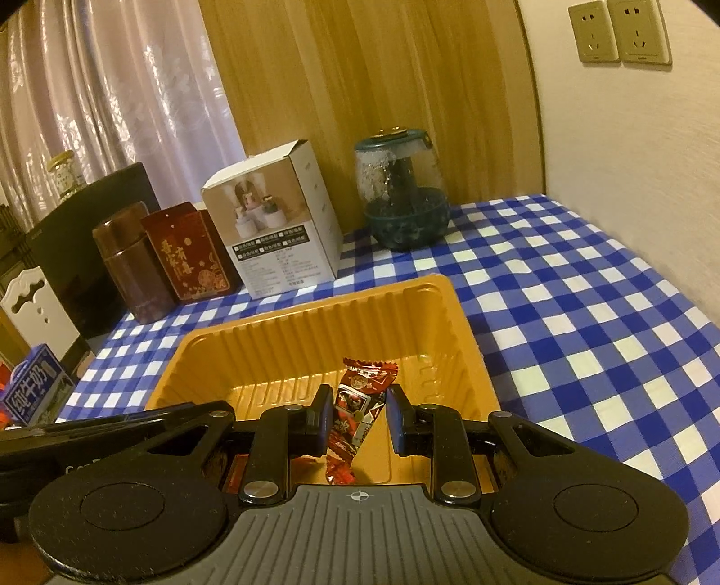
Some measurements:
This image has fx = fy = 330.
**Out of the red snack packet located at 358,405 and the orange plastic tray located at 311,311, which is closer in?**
The red snack packet

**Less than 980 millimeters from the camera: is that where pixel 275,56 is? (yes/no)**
Yes

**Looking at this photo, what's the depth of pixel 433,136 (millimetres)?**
~492 millimeters

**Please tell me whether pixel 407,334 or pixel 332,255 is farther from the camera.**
Pixel 332,255

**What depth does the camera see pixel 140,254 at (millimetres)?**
~464 millimeters

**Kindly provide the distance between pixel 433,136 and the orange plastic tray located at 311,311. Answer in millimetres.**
~383 millimeters

